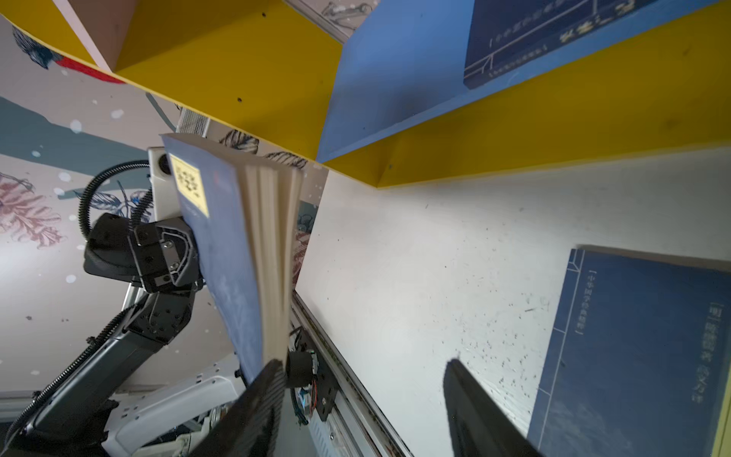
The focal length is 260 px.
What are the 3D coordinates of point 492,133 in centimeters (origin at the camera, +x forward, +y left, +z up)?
(31.4, -15.6, 10.5)

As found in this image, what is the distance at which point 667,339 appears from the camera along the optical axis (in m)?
0.166

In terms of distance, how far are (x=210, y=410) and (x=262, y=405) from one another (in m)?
0.534

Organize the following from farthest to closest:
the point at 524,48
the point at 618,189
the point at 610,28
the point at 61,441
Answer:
the point at 61,441
the point at 618,189
the point at 524,48
the point at 610,28

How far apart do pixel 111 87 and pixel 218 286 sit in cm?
66.8

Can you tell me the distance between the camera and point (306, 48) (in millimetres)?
413

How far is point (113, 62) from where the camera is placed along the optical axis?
290mm

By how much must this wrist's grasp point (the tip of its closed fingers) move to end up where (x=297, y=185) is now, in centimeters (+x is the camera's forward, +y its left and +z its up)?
(1.2, 2.7, 6.6)

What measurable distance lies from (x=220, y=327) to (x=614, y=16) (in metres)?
0.894

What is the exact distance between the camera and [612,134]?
21.6 centimetres

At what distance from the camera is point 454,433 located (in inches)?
3.30

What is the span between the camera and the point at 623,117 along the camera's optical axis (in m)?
0.212

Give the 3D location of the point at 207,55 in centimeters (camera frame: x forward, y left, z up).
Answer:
(34.2, 21.0, 21.1)

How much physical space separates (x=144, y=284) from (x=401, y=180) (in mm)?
364

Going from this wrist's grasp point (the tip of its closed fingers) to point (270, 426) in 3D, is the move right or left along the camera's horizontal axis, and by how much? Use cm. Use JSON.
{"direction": "left", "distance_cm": 2.9}

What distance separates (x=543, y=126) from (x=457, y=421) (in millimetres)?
284

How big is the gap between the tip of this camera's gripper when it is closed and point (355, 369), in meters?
0.390

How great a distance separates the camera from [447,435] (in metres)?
0.280

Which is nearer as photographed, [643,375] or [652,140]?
[643,375]

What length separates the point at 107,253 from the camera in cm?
30.4

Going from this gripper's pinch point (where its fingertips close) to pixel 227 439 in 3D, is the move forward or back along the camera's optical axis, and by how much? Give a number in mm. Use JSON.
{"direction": "back", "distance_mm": 34}

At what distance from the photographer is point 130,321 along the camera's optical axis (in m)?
0.338

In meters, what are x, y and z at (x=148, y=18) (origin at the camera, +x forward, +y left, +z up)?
(0.309, 0.260, 0.232)

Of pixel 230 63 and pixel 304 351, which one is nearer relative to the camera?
pixel 230 63

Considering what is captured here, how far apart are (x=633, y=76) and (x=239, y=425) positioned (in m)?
0.335

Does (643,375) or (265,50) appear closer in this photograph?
(643,375)

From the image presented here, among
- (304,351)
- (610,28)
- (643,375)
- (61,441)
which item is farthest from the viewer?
(304,351)
